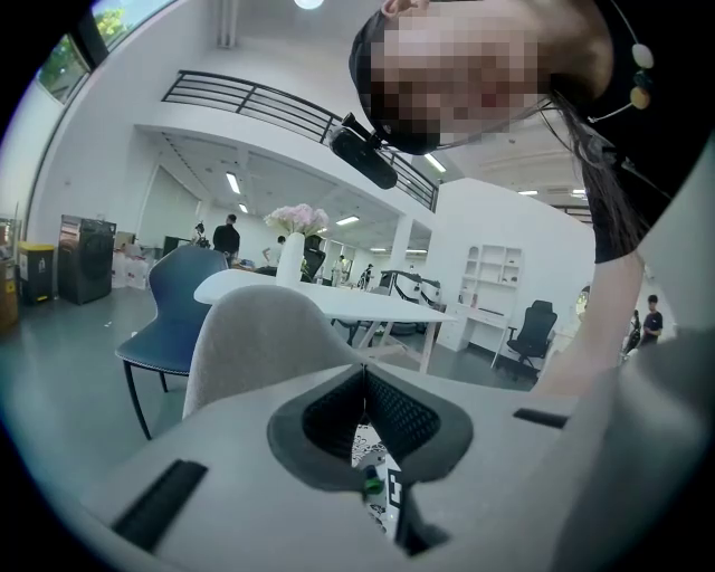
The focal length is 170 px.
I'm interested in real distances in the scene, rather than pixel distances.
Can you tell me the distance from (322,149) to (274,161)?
3.144 feet

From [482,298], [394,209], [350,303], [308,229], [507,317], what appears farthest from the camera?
[394,209]

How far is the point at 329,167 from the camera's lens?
2.347 m

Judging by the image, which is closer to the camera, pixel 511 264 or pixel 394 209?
pixel 511 264

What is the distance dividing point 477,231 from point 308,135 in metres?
3.511

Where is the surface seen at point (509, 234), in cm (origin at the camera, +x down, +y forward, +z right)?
(-89.1, 230.5, 264.8)

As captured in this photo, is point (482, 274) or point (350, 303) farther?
point (482, 274)

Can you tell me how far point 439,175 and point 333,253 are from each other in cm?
519.8

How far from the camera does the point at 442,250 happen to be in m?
3.389

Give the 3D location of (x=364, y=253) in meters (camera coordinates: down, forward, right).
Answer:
(-1.407, 7.370, 0.254)

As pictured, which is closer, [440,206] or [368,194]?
[368,194]

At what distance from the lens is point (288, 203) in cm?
431.1

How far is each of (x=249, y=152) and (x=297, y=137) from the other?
965 millimetres

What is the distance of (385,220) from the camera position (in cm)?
438.5

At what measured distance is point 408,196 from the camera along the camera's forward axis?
328.4 cm

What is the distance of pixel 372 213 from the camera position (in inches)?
163.07

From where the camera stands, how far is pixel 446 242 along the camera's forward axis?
10.953 ft

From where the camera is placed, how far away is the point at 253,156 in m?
2.290

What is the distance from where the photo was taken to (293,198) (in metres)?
3.920

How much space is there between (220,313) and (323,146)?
3029 mm

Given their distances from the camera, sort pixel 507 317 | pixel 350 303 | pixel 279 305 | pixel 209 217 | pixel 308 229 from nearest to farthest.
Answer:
pixel 279 305 < pixel 308 229 < pixel 350 303 < pixel 507 317 < pixel 209 217

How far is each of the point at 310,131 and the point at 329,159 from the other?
648 mm

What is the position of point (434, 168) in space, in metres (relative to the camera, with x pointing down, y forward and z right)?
(-4.364, 5.249, 2.798)
